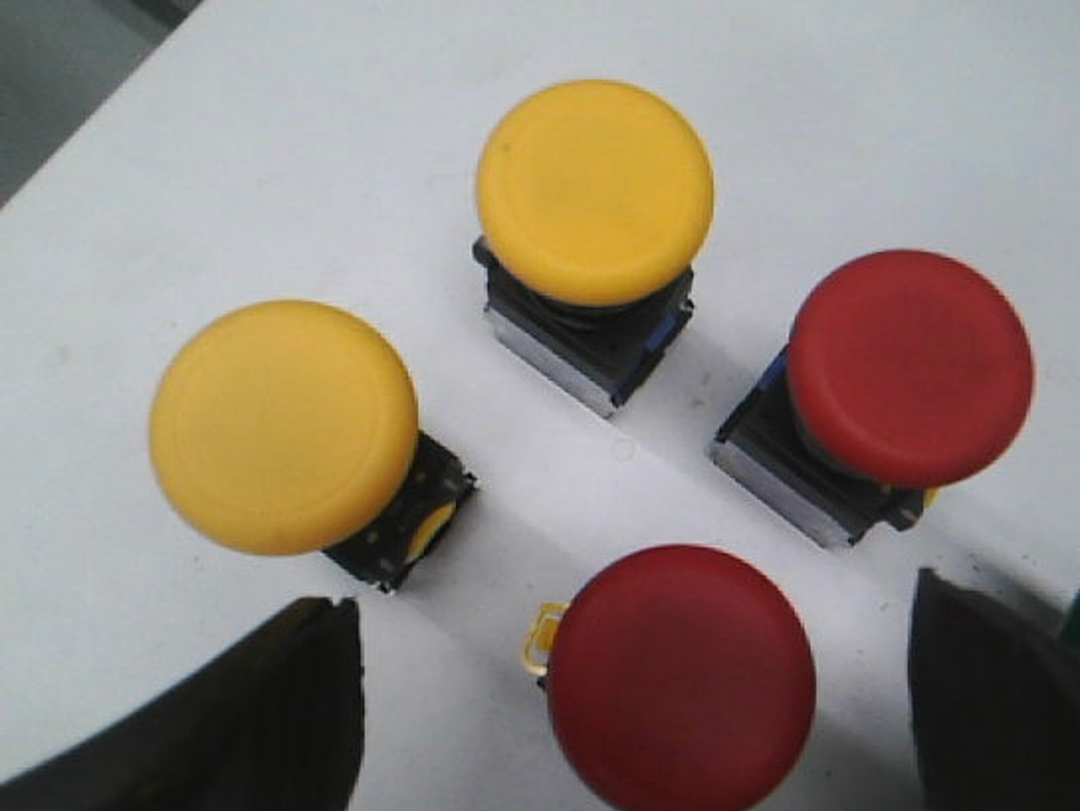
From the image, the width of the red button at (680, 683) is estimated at 3.8cm.
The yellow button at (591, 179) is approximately 3.7cm in width.
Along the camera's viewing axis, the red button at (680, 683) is 13.6cm out.
